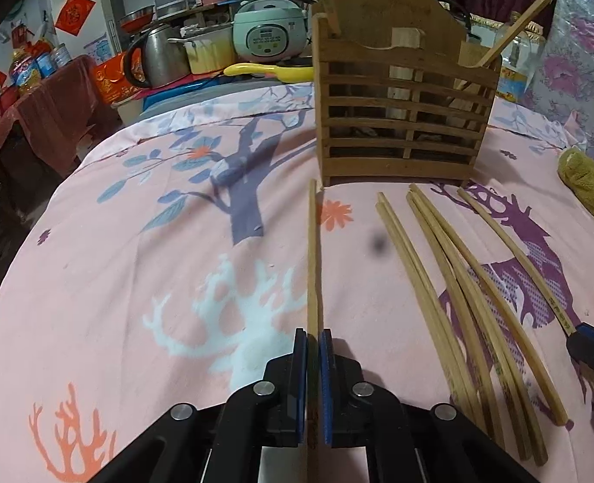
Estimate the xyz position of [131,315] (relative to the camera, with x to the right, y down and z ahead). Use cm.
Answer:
(-10.4, 4.2, 13.8)

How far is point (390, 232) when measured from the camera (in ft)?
0.556

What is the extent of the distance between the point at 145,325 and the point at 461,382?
6.90 inches

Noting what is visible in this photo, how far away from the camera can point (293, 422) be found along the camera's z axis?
61 mm

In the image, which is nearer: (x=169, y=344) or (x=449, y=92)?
(x=169, y=344)

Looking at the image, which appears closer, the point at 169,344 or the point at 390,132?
the point at 169,344

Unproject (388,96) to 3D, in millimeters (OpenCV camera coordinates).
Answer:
(63, -107, 164)

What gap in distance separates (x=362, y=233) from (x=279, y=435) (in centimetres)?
13.6

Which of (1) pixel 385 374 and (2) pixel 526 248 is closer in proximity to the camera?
(1) pixel 385 374

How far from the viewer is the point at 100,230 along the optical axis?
0.198 metres

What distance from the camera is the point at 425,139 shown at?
0.188m

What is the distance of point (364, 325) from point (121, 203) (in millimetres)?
246

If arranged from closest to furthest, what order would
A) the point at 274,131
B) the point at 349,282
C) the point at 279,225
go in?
1. the point at 349,282
2. the point at 279,225
3. the point at 274,131

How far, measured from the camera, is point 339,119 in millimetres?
176

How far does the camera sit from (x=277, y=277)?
151mm

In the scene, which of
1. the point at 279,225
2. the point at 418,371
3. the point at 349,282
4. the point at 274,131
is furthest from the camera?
the point at 274,131

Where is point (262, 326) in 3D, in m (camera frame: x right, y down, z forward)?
(-0.018, 0.043, 0.130)

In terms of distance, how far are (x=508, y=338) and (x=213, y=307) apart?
174 millimetres

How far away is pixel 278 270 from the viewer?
15.4 centimetres

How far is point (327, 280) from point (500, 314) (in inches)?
4.41

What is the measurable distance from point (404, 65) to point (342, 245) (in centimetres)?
13.6

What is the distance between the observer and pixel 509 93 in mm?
419

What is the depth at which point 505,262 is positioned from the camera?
14.8 centimetres
